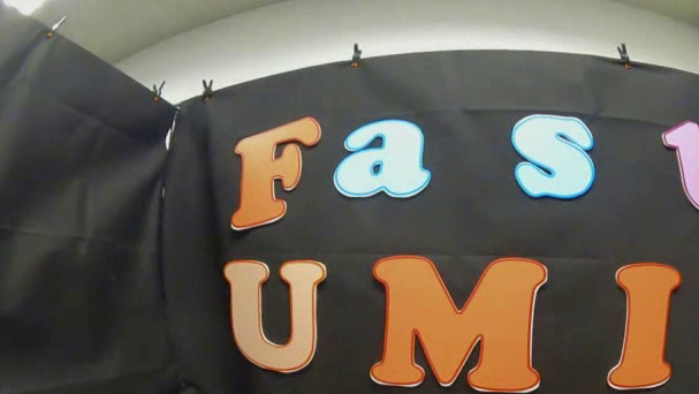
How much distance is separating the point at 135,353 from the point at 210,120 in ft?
2.73

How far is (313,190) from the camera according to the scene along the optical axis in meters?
0.90

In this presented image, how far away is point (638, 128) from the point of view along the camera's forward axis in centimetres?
64.3

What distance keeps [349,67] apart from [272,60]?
1.082 ft

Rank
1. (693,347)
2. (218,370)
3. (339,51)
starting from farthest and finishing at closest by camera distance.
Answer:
1. (339,51)
2. (218,370)
3. (693,347)

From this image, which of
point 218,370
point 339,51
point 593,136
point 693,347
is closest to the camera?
point 693,347

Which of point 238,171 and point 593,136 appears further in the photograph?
point 238,171

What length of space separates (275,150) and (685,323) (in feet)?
3.54

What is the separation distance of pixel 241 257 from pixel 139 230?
34.0 centimetres

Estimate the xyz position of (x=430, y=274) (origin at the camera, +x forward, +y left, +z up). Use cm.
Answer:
(69.4, -15.8, -17.1)

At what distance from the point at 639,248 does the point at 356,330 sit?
2.071ft

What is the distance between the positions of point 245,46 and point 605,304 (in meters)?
1.43

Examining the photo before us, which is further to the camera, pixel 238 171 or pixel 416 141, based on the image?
pixel 238 171

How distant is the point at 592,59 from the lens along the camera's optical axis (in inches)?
29.06

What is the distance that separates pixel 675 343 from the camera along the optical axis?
438 millimetres

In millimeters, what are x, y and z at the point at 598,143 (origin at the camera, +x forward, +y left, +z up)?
(661, -517, 168)

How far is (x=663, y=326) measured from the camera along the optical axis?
46.3 cm

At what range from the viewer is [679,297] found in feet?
1.55

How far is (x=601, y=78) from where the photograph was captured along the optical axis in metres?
0.71

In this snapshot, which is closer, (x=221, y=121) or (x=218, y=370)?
(x=218, y=370)

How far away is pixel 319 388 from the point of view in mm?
721

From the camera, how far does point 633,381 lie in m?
0.45

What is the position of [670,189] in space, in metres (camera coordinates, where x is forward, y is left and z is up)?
(0.569, -0.668, 0.075)
